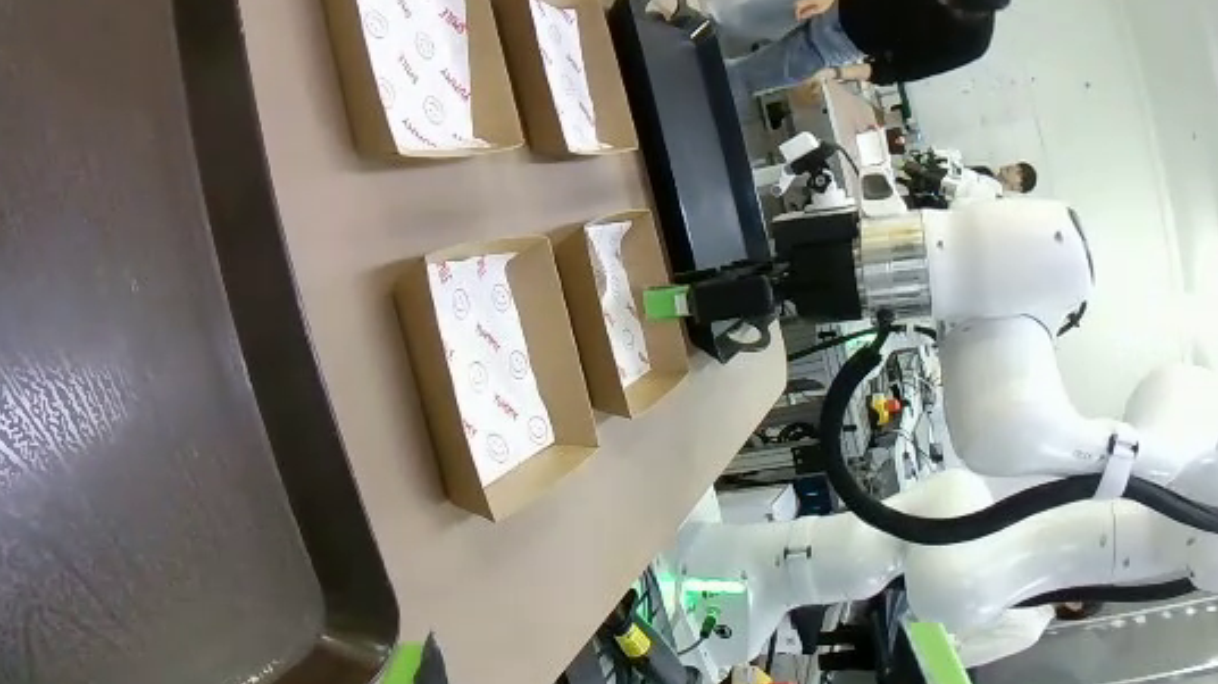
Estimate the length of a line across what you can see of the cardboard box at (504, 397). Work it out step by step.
Physical size ≈ 15.5 cm
Edges: (466, 244), (530, 500)
Size in the image = √((530 − 466)² + (500 − 244)²) = 264 px
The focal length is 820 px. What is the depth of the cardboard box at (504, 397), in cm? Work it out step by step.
Distance = focal length × physical size ÷ size in the image = 820 × 15.5 ÷ 264 = 48.1 cm
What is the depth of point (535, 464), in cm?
50.8
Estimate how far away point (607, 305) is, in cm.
62.8
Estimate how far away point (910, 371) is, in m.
2.841
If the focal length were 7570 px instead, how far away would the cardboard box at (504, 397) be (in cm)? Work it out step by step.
Distance = focal length × physical size ÷ size in the image = 7570 × 15.5 ÷ 264 = 444.5 cm
